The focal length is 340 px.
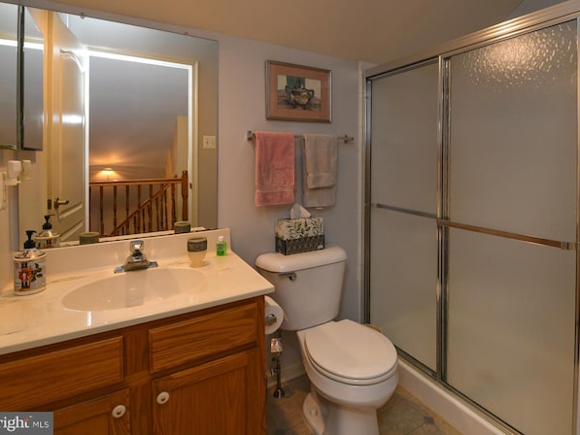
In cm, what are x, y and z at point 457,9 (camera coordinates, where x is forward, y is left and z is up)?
(180, -90, 112)

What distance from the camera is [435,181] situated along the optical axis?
1.77m

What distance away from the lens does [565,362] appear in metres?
1.27

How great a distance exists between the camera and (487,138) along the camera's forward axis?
152cm

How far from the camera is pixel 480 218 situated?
61.3 inches

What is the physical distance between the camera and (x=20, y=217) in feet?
4.06

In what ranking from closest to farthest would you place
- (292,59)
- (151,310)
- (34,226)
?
(151,310) < (34,226) < (292,59)

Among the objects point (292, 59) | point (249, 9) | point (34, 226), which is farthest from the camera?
point (292, 59)

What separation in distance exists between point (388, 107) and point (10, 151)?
181 centimetres

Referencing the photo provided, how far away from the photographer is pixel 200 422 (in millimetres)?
1093

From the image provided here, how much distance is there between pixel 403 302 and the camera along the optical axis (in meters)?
2.02

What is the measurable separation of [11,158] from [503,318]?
2.06 meters

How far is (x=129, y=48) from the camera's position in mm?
1431

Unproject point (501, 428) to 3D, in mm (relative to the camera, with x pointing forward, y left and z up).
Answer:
(1469, -927, -925)

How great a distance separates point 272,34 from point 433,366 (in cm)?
192

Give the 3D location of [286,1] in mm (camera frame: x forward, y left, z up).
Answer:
(1514, 17, 968)

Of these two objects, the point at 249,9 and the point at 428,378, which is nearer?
the point at 249,9

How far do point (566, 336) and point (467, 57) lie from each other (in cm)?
124

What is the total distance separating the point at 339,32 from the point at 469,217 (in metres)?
1.14

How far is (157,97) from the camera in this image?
59.1 inches

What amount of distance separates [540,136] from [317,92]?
1.07 meters

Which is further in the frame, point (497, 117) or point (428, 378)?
point (428, 378)

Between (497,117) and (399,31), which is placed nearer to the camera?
(497,117)
